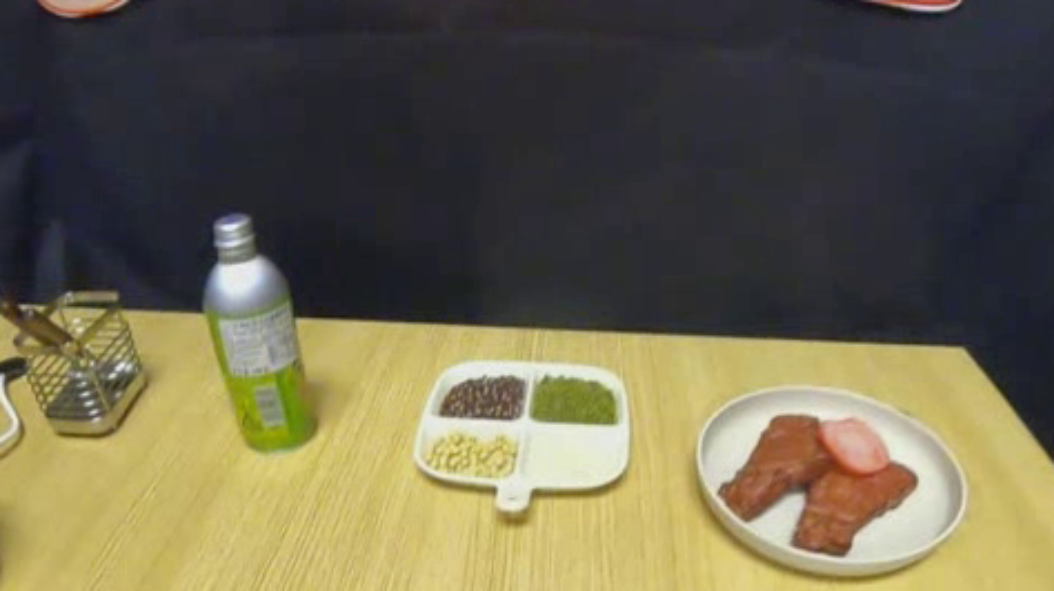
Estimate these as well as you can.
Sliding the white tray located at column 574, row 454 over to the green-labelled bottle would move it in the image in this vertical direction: up.
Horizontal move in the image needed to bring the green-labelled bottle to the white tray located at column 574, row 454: right.
